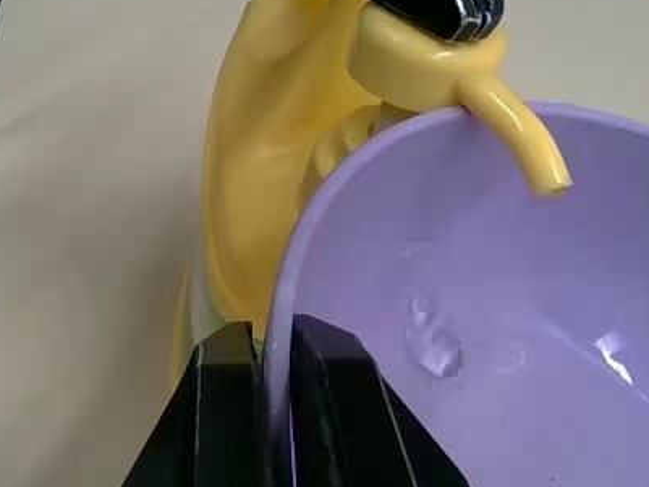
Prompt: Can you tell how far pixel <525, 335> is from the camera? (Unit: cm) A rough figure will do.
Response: 15 centimeters

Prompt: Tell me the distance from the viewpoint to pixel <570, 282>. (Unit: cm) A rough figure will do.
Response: 15 centimeters

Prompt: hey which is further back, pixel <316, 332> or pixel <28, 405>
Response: pixel <28, 405>

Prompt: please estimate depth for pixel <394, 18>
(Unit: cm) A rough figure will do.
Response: 11 centimeters

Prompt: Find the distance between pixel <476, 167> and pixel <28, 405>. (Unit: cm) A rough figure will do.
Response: 19 centimeters

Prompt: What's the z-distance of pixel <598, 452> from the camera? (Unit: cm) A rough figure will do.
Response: 14 centimeters

